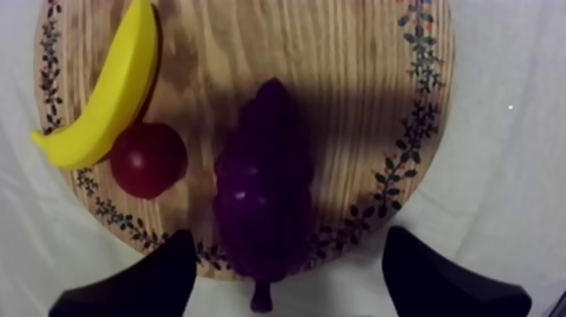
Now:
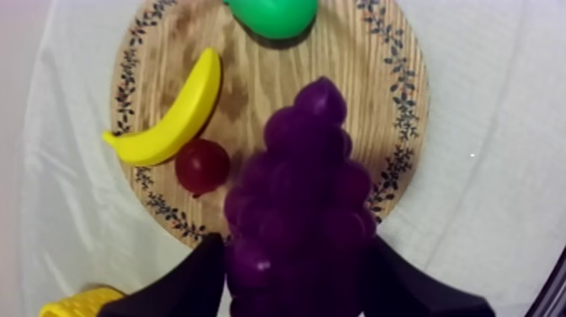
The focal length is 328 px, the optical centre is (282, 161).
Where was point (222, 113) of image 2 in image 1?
[166, 82]
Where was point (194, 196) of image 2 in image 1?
[148, 197]
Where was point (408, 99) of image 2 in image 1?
[426, 35]
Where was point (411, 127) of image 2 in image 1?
[433, 74]
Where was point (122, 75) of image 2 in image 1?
[43, 56]
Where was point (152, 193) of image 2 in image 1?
[99, 199]
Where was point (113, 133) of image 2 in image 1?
[43, 131]
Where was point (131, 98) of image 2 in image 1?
[57, 83]
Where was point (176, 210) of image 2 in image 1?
[130, 217]
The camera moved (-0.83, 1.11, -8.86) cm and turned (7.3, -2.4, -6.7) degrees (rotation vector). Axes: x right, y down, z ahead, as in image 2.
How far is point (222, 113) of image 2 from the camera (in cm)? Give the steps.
Same point in image 1: (166, 82)
Lens distortion: too large to triangulate
Estimated depth ≈ 31.4 cm
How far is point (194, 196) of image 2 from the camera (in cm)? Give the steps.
Same point in image 1: (148, 197)
Lens distortion: too large to triangulate
Estimated depth ≈ 32.9 cm
